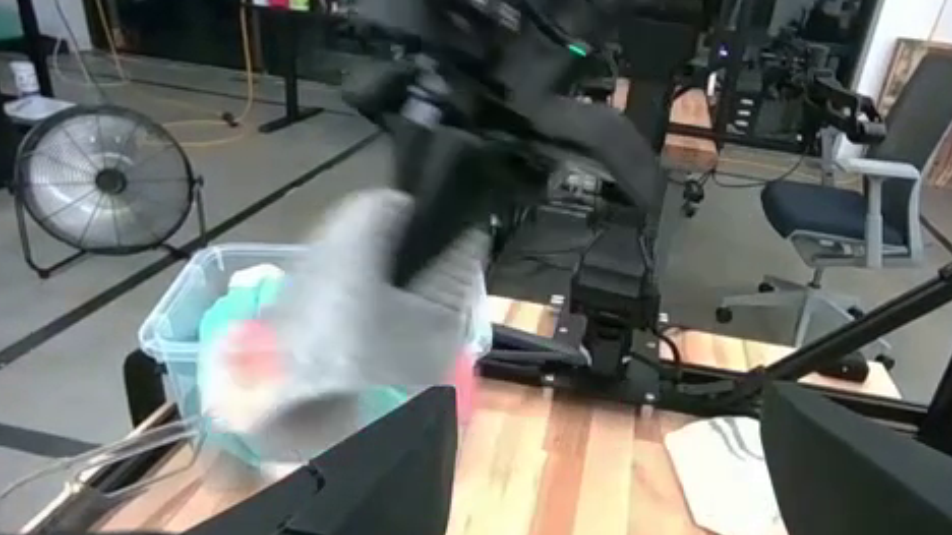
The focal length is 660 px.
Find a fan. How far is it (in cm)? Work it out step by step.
Pixel: (102, 184)
Edge pixels: (93, 106), (117, 254)
Apparent size = √((117 − 93)² + (254 − 106)²) = 150 px
True size ≈ 52.1 cm
Distance = focal length × true size / apparent size = 660 × 52.1 / 150 = 229.2 cm
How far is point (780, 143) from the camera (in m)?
2.05
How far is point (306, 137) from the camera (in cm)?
396.4
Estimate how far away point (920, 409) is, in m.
0.73
